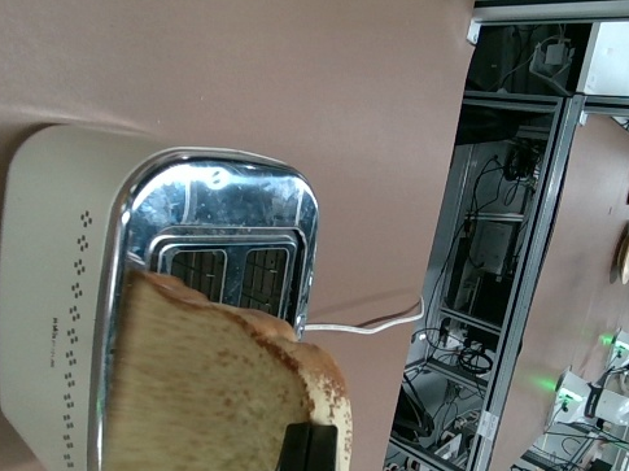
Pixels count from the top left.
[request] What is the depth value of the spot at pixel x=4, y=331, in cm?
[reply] 35.7 cm
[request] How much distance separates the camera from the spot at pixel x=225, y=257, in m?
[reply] 0.303 m
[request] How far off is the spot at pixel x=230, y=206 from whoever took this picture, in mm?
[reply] 294 mm
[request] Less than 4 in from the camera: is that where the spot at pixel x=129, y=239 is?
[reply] no
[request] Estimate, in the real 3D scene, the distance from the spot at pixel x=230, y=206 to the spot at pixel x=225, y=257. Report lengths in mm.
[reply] 31 mm
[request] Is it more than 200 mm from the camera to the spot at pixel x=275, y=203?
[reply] yes
